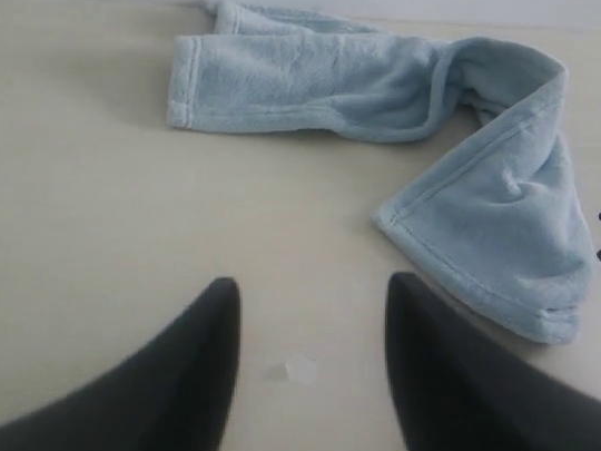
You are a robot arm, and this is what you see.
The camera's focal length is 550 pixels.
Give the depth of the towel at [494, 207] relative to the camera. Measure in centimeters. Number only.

43.8

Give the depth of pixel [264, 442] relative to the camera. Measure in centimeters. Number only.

32.9

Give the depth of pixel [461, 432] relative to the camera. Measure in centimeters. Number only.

7.3

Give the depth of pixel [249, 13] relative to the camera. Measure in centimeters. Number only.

55.7

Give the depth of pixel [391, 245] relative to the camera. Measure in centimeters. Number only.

44.8

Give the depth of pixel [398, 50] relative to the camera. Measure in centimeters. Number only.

57.1

